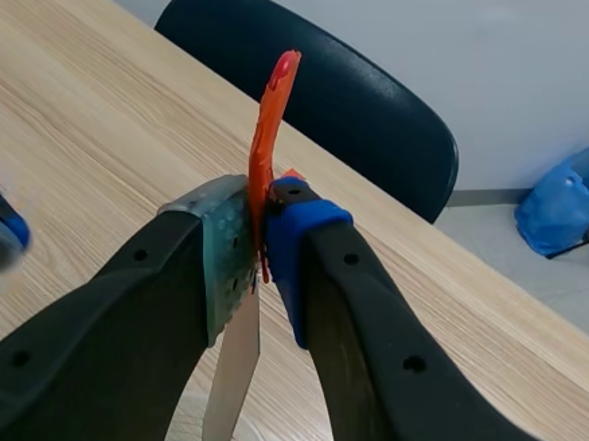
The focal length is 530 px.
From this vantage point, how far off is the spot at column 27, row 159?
The spot at column 27, row 159 sits about 45.9cm away.
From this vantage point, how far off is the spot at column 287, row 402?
The spot at column 287, row 402 sits about 38.9cm away.
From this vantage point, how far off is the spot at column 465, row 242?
The spot at column 465, row 242 sits about 177.9cm away.
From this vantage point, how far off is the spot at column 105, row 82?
The spot at column 105, row 82 sits about 56.0cm away.
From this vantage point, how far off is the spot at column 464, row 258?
The spot at column 464, row 258 sits about 56.2cm away.
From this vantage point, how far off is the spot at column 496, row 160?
The spot at column 496, row 160 sits about 167.6cm away.
